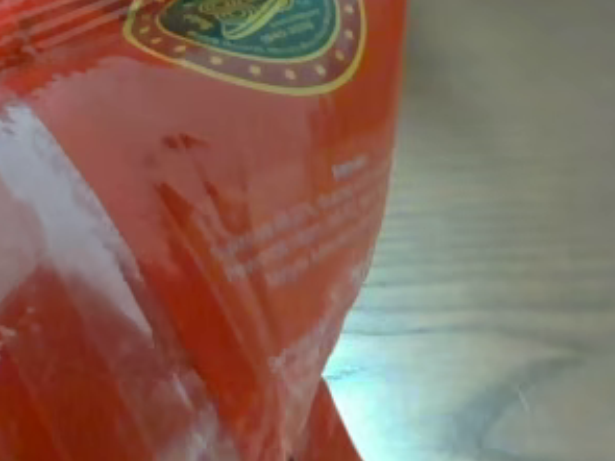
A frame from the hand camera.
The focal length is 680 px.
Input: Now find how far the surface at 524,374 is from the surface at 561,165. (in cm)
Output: 8.2 cm
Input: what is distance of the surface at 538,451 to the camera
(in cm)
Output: 29.3 cm
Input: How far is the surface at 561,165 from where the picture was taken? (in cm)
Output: 26.8 cm
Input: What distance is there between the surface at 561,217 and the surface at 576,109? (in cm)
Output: 4.0 cm
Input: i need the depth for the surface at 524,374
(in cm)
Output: 28.5 cm
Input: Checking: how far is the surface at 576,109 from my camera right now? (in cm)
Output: 26.3 cm
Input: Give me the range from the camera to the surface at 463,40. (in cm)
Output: 25.4 cm
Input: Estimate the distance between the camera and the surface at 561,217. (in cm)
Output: 27.2 cm
